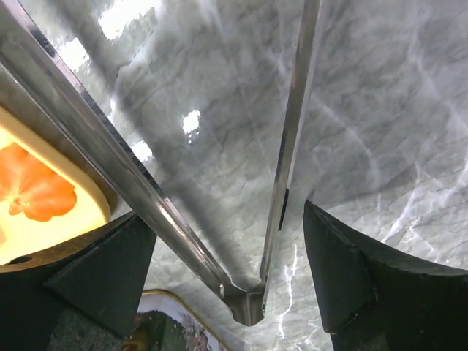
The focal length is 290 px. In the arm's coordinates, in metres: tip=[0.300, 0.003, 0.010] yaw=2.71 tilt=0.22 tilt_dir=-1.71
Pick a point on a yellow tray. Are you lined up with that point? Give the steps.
Yellow tray: pixel (53, 204)
Where the gripper would land: (229, 205)
Offset right in the picture: about -0.086 m
Offset up in the picture: about 0.009 m
Picture right, in the arm's axes = (cos(yaw), sin(yaw)) = (cos(2.71), sin(2.71)) = (-0.908, 0.418)
Picture up, in the arm's axes = (-sin(yaw), cos(yaw)) = (-0.418, -0.908)
Move = offset right * picture right + offset up * picture up = -0.086 * (-0.908, 0.418) + 0.009 * (-0.418, -0.908) = (0.074, -0.044) m
New position = tip + move = (0.300, 0.003) + (0.074, -0.044) = (0.374, -0.041) m
Length of the move = sqrt(0.074^2 + (-0.044)^2) = 0.086 m
Lined up (within 0.02 m)? 0.086 >= 0.02, so no
